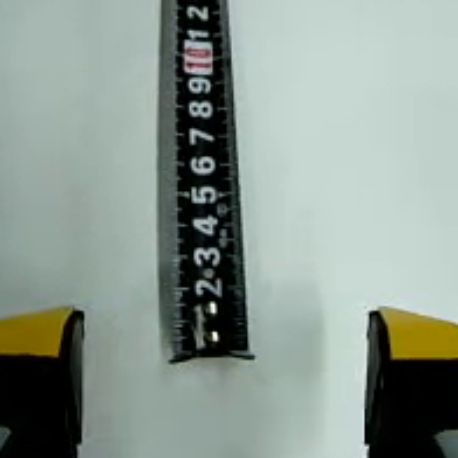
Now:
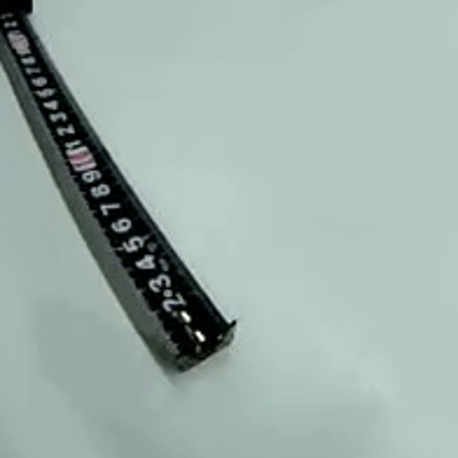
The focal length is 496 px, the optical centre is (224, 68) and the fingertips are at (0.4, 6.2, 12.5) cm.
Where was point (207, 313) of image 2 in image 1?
[235, 319]
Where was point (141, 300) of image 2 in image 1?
[176, 267]
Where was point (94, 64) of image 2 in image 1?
out of view
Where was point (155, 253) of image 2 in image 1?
[220, 219]
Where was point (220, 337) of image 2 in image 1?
[234, 350]
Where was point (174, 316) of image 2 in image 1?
[198, 304]
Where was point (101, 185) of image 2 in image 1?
[205, 103]
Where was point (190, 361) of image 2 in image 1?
[190, 354]
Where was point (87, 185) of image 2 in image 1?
[189, 96]
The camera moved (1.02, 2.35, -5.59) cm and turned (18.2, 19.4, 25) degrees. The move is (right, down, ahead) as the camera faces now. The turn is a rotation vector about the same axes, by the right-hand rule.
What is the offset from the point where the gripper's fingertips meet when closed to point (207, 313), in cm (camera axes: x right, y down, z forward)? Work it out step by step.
In image 1: (235, 319)
Lens distortion: significant, but it mostly cancels in the depth
Without the rotation = (235, 319) rotated by (-18.2, -19.4, -25) degrees = (225, 567)
Parallax in y = 567 − 313 = 254 px
Pixels from centre = 567 − 68 = 499 px
Depth = (focal length × move down − pixels from centre × move ahead) ÷ parallax = (496 × 2.35 − 499 × (-5.59)) ÷ 254 = (1165.6 − (-2789.41)) ÷ 254 = 3955.01 ÷ 254 = 15.6 cm
Right of the camera ≈ -0.6 cm
Down from the camera ≈ 8.4 cm
From the fingertips = (right, down, depth) − fingertips = (-0.6, 8.4, 15.6) − (0.4, 6.2, 12.5) = (-1.0, 2.2, 3.1) cm
Between the fingers? no
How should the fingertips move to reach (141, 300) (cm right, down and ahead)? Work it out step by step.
In image 1: (176, 267)
Lens distortion: significant, but it mostly cancels in the depth
Without the rotation = (176, 267) rotated by (-18.2, -19.4, -25) degrees = (129, 550)
Parallax in y = 550 − 300 = 250 px
Pixels from centre = 550 − 68 = 482 px
Depth = (focal length × move down − pixels from centre × move ahead) ÷ parallax = (496 × 2.35 − 482 × (-5.59)) ÷ 250 = (1165.6 − (-2694.38)) ÷ 250 = 3859.98 ÷ 250 = 15.4 cm
Right of the camera ≈ -2.8 cm
Down from the camera ≈ 7.9 cm
From the fingertips = (right, down, depth) − fingertips = (-2.8, 7.9, 15.4) − (0.4, 6.2, 12.5) = (-3.2, 1.7, 2.9) cm
Between the fingers? no
